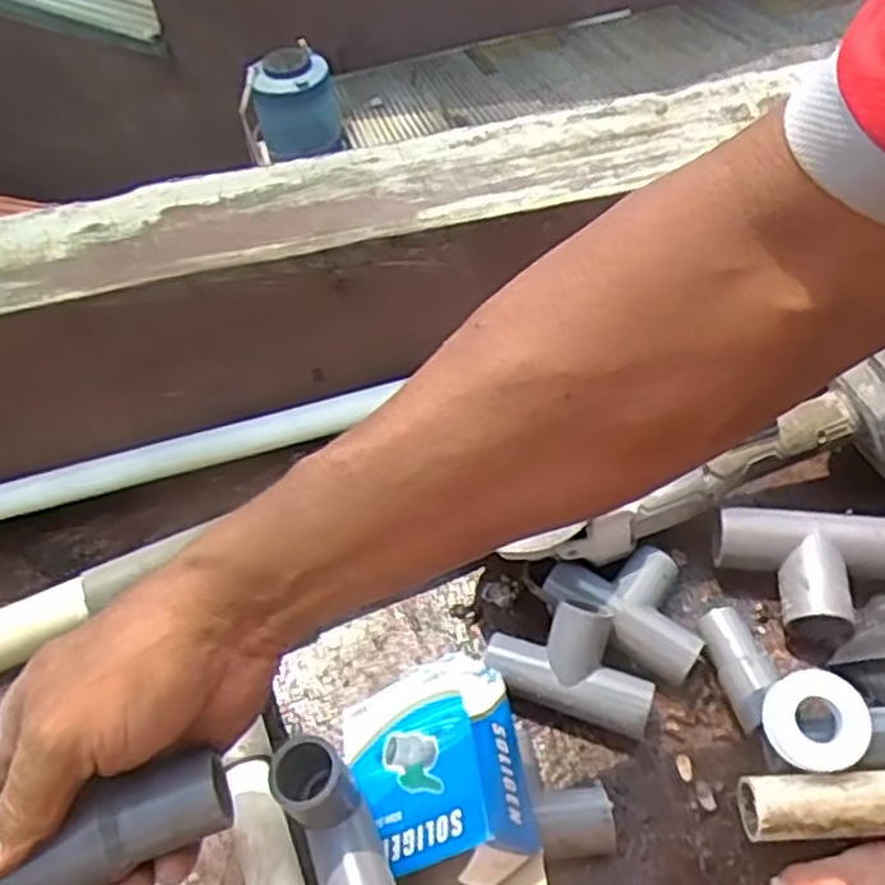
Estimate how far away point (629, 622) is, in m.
0.51
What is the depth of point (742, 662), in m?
0.48
